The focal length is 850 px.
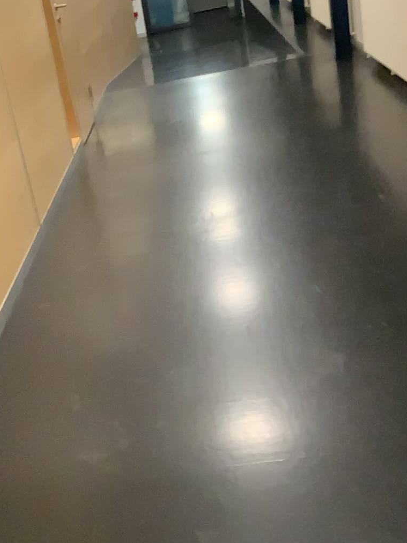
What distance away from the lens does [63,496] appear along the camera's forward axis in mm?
2374

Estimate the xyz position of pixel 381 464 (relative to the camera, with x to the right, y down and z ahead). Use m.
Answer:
(0.47, 0.52, 2.31)

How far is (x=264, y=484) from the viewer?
7.53 feet

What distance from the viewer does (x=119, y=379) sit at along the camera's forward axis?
297 cm

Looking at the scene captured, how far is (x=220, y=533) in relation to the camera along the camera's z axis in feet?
7.01

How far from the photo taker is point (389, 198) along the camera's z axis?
4.27m

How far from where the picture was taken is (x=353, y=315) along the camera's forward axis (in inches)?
124

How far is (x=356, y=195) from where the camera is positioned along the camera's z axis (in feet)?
14.4

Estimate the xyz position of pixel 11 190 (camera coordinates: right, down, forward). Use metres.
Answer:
(-0.94, -0.40, 4.13)

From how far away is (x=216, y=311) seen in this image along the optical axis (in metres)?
3.38

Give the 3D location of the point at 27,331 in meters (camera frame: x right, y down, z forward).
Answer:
(-0.73, 0.25, 3.49)

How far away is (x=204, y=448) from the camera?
2498 millimetres
